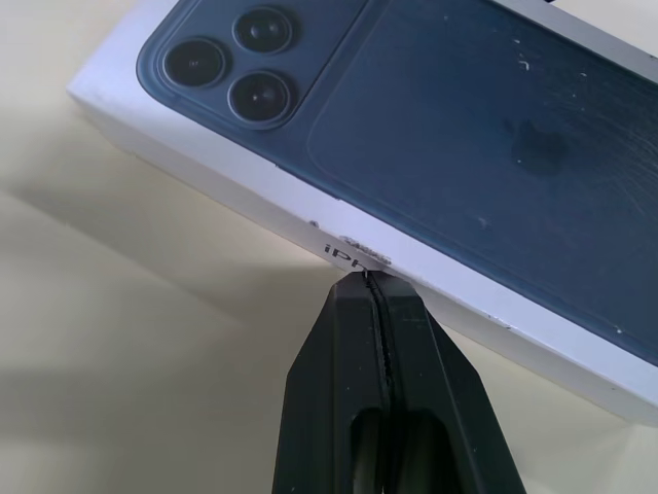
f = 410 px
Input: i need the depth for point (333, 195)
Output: 89 mm
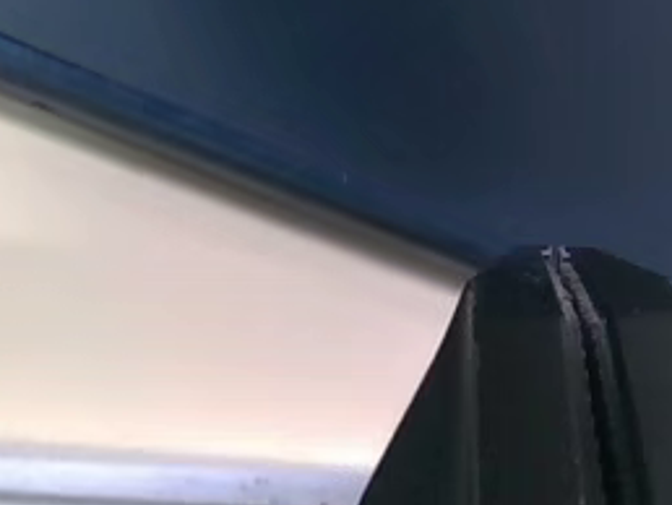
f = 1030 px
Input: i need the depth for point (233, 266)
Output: 116 mm
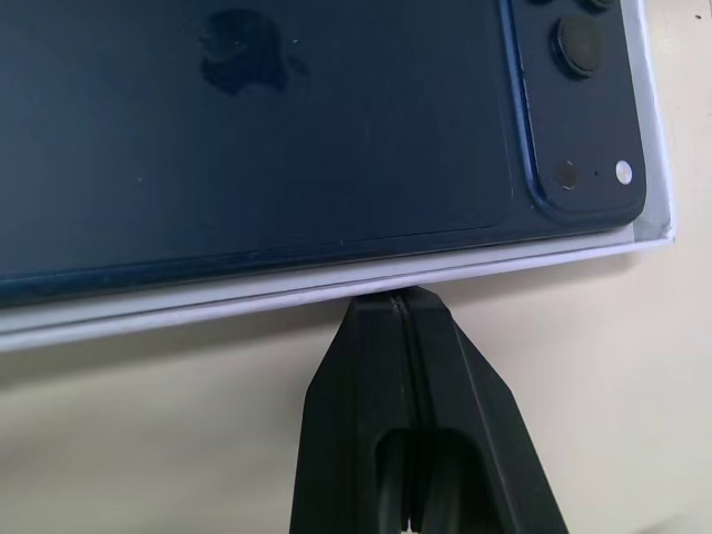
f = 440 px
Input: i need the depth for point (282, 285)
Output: 83 mm
